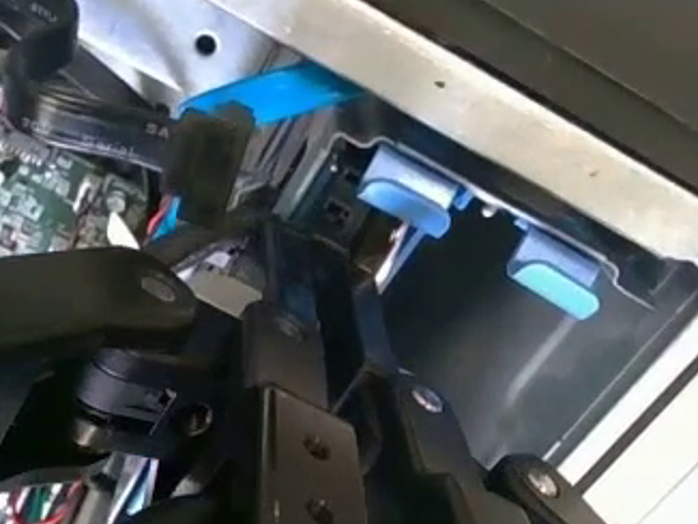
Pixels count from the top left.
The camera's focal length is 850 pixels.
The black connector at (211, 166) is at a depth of 0.110 m.
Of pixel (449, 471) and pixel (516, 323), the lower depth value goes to pixel (449, 471).
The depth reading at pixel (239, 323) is 0.122 m.
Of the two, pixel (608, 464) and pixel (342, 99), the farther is pixel (608, 464).
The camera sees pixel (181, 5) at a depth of 0.191 m.
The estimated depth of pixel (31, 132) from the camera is 0.111 m.
